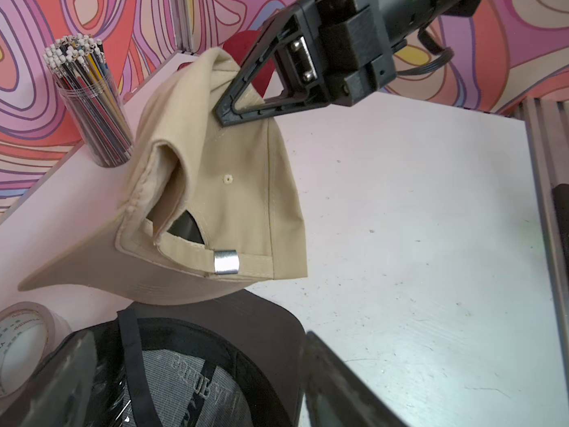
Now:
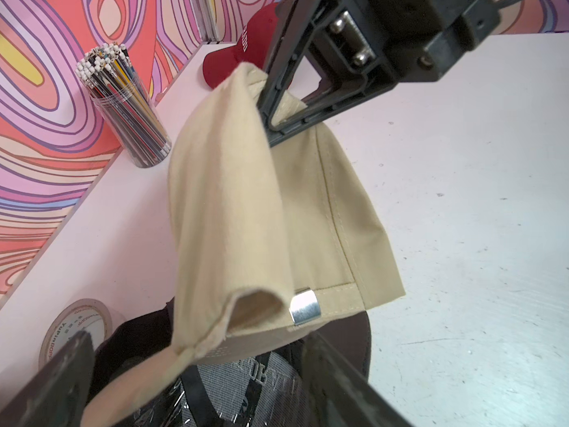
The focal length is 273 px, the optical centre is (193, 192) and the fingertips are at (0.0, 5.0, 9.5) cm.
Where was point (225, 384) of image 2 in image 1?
[169, 398]
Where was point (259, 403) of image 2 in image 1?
[201, 417]
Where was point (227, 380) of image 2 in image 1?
[171, 394]
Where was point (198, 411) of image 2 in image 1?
[144, 423]
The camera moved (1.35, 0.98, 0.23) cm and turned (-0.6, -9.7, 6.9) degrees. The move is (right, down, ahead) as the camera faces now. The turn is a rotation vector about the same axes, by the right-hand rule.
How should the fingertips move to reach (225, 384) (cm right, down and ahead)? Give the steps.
Same point in image 1: (169, 398)
Lens distortion: small, but non-square pixels can throw off triangulation
Depth by eye ≈ 27.1 cm
Right of the camera ≈ 3.2 cm
Down from the camera ≈ 17.9 cm
Offset = (right, down, depth) - fingertips = (3.2, 17.9, 27.1) - (0.0, 5.0, 9.5) = (3.2, 12.9, 17.6) cm
If I closed now, would that point be between the fingertips? no
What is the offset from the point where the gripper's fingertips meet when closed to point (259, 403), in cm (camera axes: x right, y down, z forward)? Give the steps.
Same point in image 1: (201, 417)
Lens distortion: small, but non-square pixels can throw off triangulation
Depth by eye ≈ 25.7 cm
Right of the camera ≈ 6.3 cm
Down from the camera ≈ 18.6 cm
Offset = (right, down, depth) - fingertips = (6.3, 18.6, 25.7) - (0.0, 5.0, 9.5) = (6.3, 13.6, 16.2) cm
If I closed now, would that point be between the fingertips? no
